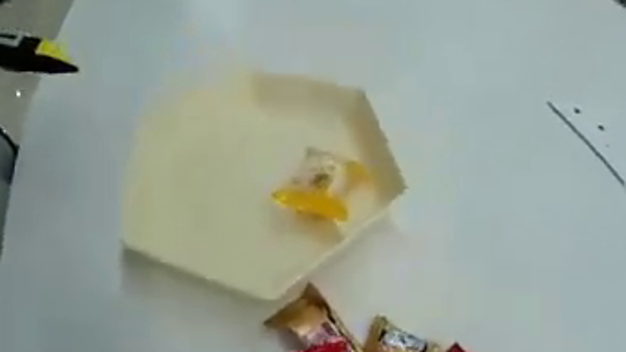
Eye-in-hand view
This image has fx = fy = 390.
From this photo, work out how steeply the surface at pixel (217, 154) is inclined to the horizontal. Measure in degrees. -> 1
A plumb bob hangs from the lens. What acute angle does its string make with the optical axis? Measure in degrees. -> 41
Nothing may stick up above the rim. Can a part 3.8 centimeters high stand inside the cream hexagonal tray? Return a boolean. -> false
